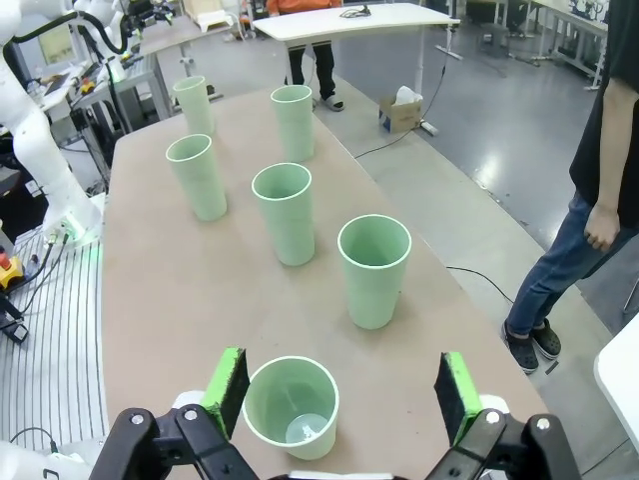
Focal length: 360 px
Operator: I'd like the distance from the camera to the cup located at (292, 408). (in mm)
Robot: From the viewpoint of this photo, the cup located at (292, 408) is 426 mm away.
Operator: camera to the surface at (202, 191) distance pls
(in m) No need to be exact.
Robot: The surface at (202, 191) has a depth from the camera of 0.69 m.
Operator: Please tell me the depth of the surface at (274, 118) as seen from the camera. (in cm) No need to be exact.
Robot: The camera sees the surface at (274, 118) at a depth of 101 cm.
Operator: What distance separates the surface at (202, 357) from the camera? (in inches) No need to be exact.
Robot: The distance between the lens and the surface at (202, 357) is 22 in.
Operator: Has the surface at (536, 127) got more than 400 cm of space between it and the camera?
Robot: no
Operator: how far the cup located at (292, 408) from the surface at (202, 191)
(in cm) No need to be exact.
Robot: The segment joining the cup located at (292, 408) and the surface at (202, 191) has a length of 45 cm.
